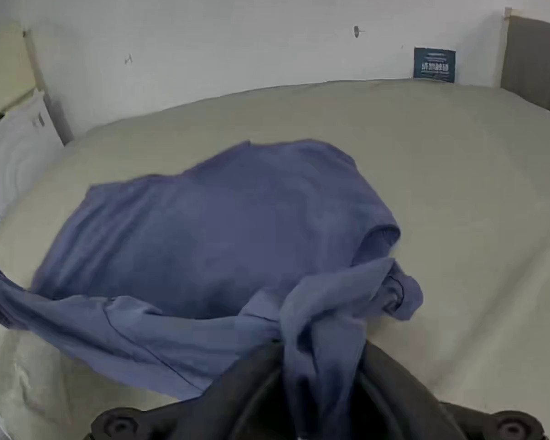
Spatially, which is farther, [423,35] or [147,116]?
[147,116]

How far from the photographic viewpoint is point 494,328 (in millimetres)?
171

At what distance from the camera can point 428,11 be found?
61.6 centimetres

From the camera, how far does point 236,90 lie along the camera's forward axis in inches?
38.64

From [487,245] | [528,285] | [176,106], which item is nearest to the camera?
[528,285]

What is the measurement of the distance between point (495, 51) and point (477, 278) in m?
1.063

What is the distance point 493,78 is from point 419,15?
0.421 metres

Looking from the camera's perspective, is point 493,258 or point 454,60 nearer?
point 493,258

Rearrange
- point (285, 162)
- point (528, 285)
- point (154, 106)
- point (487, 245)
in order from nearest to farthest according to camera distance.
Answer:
1. point (528, 285)
2. point (487, 245)
3. point (285, 162)
4. point (154, 106)

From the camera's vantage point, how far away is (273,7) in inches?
29.01

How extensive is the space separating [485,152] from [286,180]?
0.373 m

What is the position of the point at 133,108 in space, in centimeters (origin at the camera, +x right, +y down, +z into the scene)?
(-71.4, -52.6, 109.6)

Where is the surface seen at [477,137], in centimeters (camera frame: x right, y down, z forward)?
(40.3, -17.0, 39.4)

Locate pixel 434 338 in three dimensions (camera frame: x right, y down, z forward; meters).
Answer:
(0.141, 0.111, 0.188)

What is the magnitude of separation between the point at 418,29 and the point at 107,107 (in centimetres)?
146.1

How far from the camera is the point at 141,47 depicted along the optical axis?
0.887m

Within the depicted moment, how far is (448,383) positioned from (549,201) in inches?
12.73

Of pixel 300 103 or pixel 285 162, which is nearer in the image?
pixel 285 162

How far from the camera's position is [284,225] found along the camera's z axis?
0.286 m

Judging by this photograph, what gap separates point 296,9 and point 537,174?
904 millimetres

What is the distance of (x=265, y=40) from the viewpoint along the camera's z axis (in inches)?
32.53

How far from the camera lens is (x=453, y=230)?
26.4 centimetres

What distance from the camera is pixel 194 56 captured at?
90.1cm
